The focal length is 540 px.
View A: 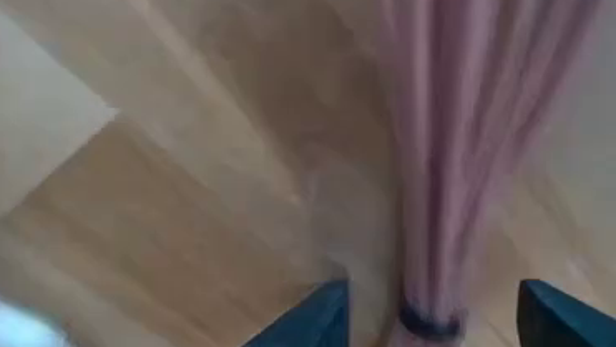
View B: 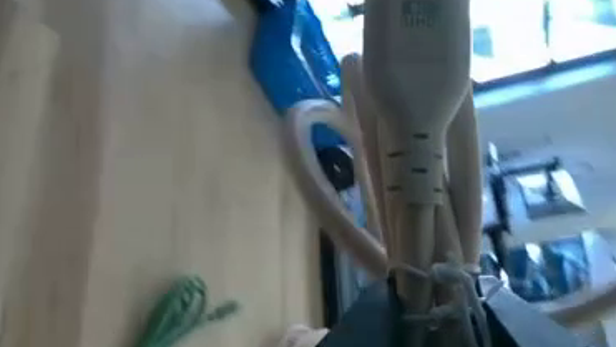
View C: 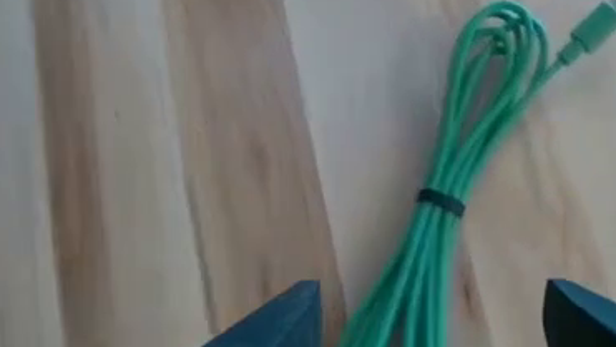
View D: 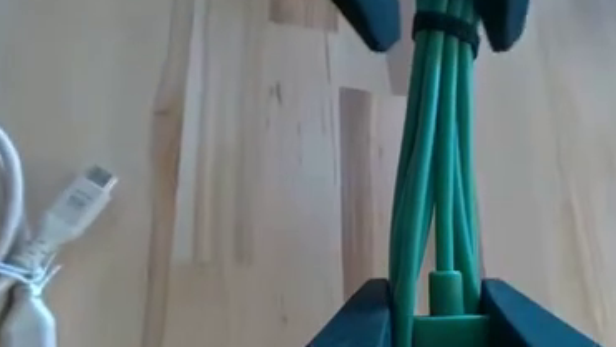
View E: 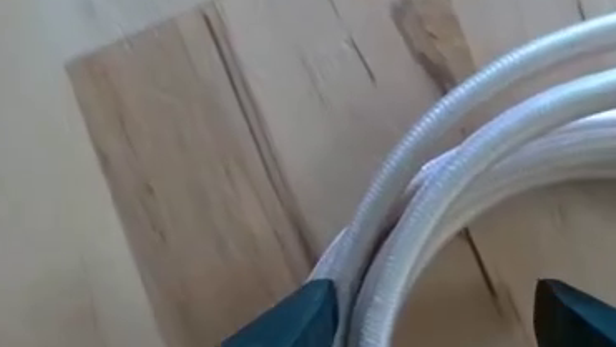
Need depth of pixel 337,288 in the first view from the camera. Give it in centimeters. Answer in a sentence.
Pixel 337,288 in the first view sits 10.0 centimeters from the camera.
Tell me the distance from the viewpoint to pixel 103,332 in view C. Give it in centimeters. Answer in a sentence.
Seen from the camera, pixel 103,332 in view C lies at a depth of 18.1 centimeters.
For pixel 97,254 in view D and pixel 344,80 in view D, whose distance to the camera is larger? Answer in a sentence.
Comparing how far pixel 97,254 in view D and pixel 344,80 in view D are from the camera, the farther is pixel 344,80 in view D.
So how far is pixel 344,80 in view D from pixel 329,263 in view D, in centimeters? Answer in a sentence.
Pixel 329,263 in view D lies at a distance from pixel 344,80 in view D of about 11.7 centimeters.
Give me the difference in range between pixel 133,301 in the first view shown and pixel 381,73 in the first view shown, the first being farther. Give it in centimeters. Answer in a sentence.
Along the optical axis, pixel 133,301 in the first view shown is offset behind pixel 381,73 in the first view shown by 2.0 centimeters.
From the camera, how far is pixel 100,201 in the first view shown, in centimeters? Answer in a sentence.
The distance from the camera to pixel 100,201 in the first view shown is 10.2 centimeters.
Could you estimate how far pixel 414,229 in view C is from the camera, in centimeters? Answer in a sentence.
From where the picture was taken, pixel 414,229 in view C is about 17.3 centimeters away.
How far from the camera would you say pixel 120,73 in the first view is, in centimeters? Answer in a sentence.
Measured from the camera, pixel 120,73 in the first view is 9.1 centimeters away.
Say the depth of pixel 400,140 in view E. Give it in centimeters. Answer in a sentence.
Pixel 400,140 in view E lies at roughly 10.8 centimeters from the camera.
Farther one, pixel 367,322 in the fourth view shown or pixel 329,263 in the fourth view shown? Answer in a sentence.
Depth comparison of pixel 367,322 in the fourth view shown and pixel 329,263 in the fourth view shown: the farther is pixel 329,263 in the fourth view shown.
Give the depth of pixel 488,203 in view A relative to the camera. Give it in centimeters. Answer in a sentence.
The distance between the lens and pixel 488,203 in view A is 10.7 centimeters.
